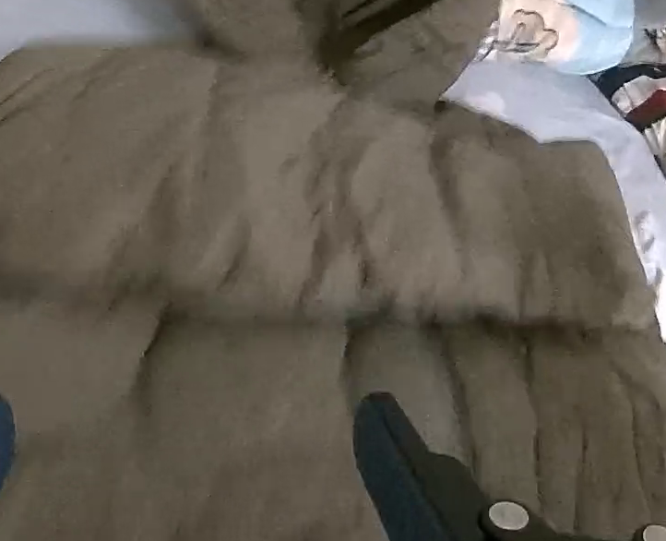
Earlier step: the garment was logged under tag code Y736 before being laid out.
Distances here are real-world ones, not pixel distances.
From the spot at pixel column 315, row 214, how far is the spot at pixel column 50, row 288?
Around 0.141 metres, point to point.
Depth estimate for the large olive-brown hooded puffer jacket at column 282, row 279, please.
About 0.276 metres.
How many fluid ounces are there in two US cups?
16 US fluid ounces
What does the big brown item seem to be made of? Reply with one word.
Fabric
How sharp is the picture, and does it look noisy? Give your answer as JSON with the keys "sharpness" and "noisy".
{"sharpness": "somewhat soft", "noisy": true}
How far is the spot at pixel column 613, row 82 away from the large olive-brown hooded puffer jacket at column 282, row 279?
They're about 0.769 metres apart.
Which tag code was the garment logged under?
The garment was logged under tag code Y736.
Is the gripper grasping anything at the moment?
No, its visible dark finger is just hovering over or resting against the brown fabric without gripping anything.
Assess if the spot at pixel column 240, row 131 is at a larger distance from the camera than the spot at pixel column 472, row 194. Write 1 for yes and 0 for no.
0
